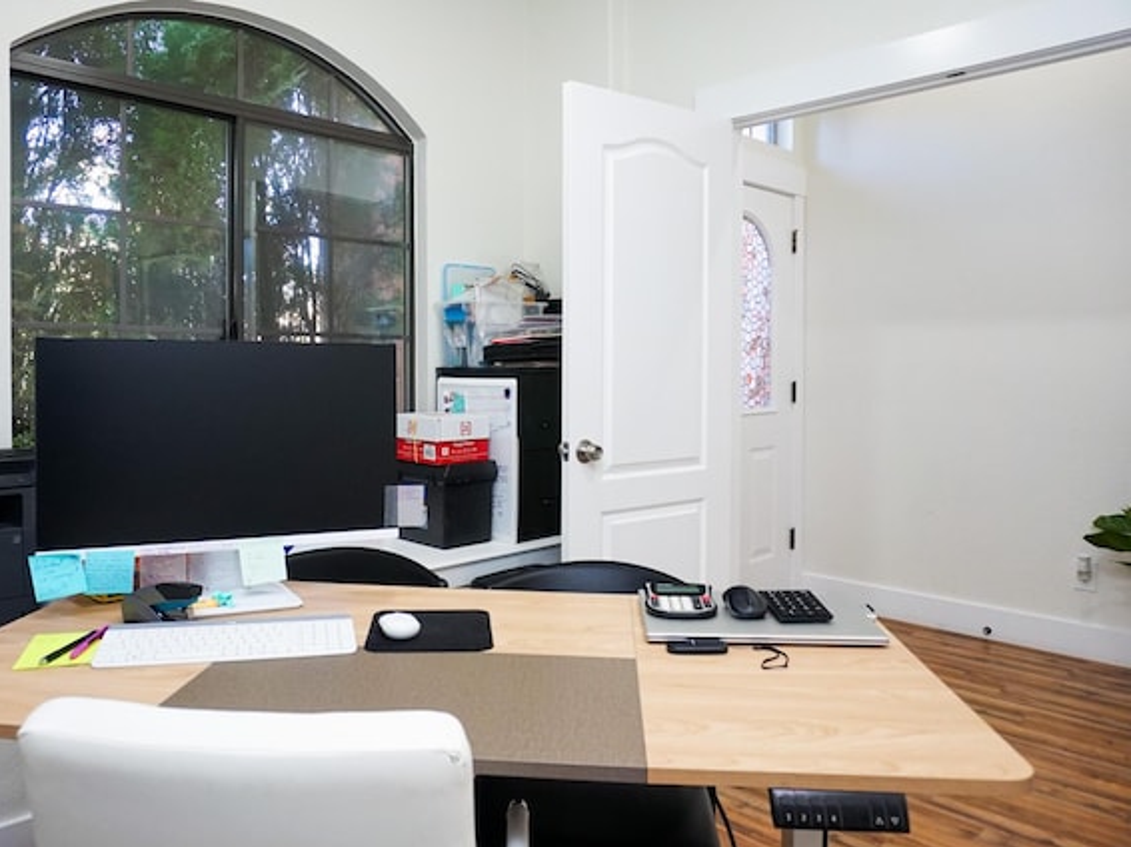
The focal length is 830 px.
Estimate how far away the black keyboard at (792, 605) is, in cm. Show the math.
Edge pixels: (761, 591), (833, 618)
Physical span ~ 14.2 cm
Span in pixels = sqrt((833 - 761)**2 + (618 - 591)**2) = 77 px
Distance from the camera = focal length * physical span / span in pixels = 830 * 14.2 / 77 = 153.1 cm
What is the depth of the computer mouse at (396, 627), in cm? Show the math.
Edge pixels: (377, 625), (421, 625)
Physical span ~ 7.4 cm
Span in pixels = 421 - 377 = 44 px
Distance from the camera = focal length * physical span / span in pixels = 830 * 7.4 / 44 = 139.6 cm
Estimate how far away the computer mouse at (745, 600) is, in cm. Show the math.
Edge pixels: (723, 602), (766, 602)
Physical span ~ 8.1 cm
Span in pixels = 766 - 723 = 43 px
Distance from the camera = focal length * physical span / span in pixels = 830 * 8.1 / 43 = 156.3 cm
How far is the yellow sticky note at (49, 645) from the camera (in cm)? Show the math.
Edge pixels: (18, 655), (97, 646)
Physical span ~ 13.0 cm
Span in pixels = sqrt((97 - 18)**2 + (655 - 646)**2) = 80 px
Distance from the camera = focal length * physical span / span in pixels = 830 * 13.0 / 80 = 134.9 cm
